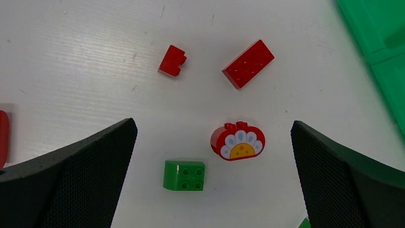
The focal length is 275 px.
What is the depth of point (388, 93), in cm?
40.2
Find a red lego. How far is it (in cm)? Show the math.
Pixel: (249, 64)
Edges: (229, 81), (268, 48)
Size in pixels = √((268 - 229)² + (81 - 48)²) = 51 px
Physical size ≈ 6.6 cm
Depth = focal length · physical size / size in pixels = 275 · 6.6 / 51 = 35.6 cm
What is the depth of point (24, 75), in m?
0.299
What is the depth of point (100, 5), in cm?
32.1
